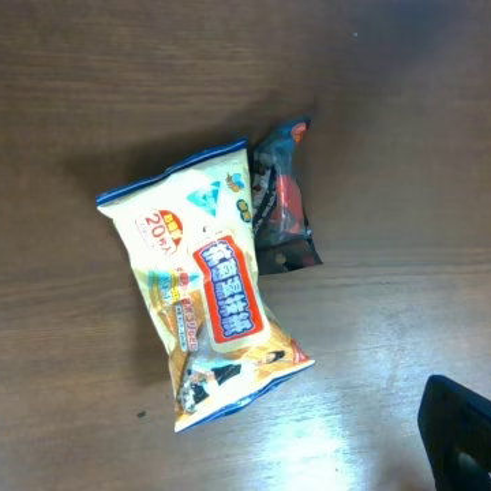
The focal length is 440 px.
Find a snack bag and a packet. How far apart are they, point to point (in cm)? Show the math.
Snack bag: at (182, 213), depth ≈ 35.9 cm
Packet: at (281, 231), depth ≈ 38.3 cm
Offset across the image ≈ 8.6 cm
Depth offset = 38.3 - 35.9 = 2.4 cm
Distance = √(offset across the image² + depth offset²) = √(8.6² + 2.4²) = 8.9 cm
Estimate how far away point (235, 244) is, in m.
0.36
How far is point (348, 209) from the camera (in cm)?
43.0
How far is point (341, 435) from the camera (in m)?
0.46
